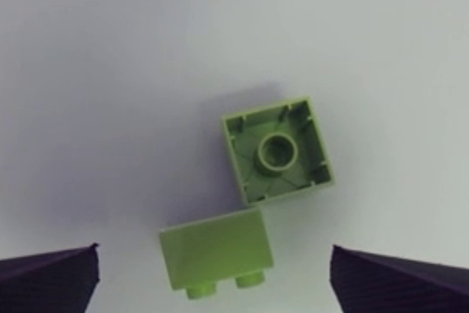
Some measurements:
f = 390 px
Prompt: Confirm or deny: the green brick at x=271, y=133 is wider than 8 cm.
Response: No

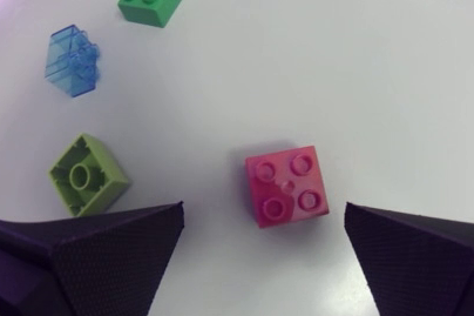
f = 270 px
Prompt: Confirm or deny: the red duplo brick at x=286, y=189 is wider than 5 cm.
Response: No

